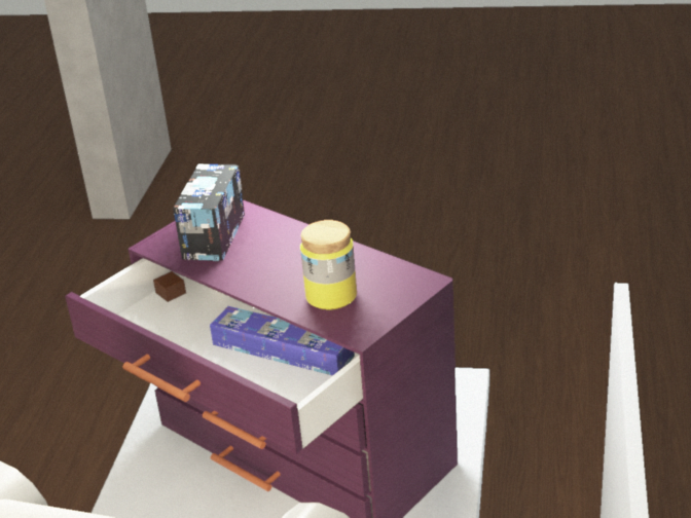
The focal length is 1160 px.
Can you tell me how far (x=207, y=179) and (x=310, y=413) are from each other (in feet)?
1.417

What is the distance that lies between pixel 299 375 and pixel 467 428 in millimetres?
381

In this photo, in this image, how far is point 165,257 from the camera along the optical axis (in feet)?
5.469

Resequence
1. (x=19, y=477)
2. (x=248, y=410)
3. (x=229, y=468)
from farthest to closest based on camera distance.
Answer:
(x=229, y=468) → (x=248, y=410) → (x=19, y=477)

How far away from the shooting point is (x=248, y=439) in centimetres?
162.9

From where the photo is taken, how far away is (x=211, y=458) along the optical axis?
5.658 feet

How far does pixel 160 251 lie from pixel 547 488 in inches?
57.63

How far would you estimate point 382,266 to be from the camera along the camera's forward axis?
1.604m

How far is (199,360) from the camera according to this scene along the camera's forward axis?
4.810 ft

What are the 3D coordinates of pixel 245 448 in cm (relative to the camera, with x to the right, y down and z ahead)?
(-14.8, 28.1, 171.7)

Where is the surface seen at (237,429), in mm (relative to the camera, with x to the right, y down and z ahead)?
(-154, 241, 1645)

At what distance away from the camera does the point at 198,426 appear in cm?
177.7

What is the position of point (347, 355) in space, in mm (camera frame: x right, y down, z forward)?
(2, 128, 1541)

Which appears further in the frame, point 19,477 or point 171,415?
point 171,415

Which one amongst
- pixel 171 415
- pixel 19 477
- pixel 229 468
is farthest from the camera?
pixel 171 415

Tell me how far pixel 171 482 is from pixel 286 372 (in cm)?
33.2

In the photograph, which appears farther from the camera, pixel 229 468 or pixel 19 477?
pixel 229 468

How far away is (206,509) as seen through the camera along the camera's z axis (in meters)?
1.698

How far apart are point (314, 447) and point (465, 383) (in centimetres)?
39.1

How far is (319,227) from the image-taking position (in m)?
1.506

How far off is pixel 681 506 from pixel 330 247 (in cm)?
160.2

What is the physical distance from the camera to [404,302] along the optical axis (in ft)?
5.009

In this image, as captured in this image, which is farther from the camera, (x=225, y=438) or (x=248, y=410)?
(x=225, y=438)
